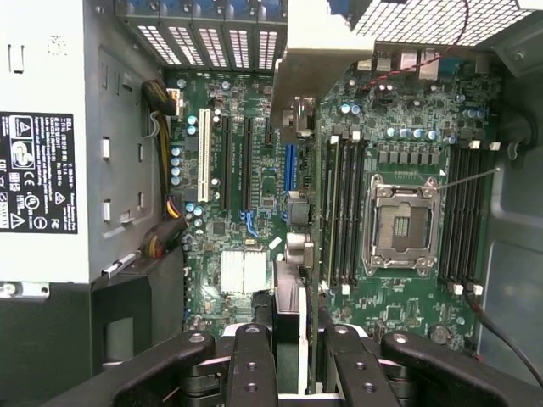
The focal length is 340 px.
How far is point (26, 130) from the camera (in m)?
0.17
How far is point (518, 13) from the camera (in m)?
0.22
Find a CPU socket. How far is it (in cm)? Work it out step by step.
Pixel: (400, 225)
Edge pixels: (398, 268), (403, 185)
Span in the image = √((403 - 398)² + (268 - 185)²) = 83 px
Actual span ≈ 8.4 cm
Depth = focal length · actual span / span in the image = 340 · 8.4 / 83 = 34.4 cm
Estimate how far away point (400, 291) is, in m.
0.34
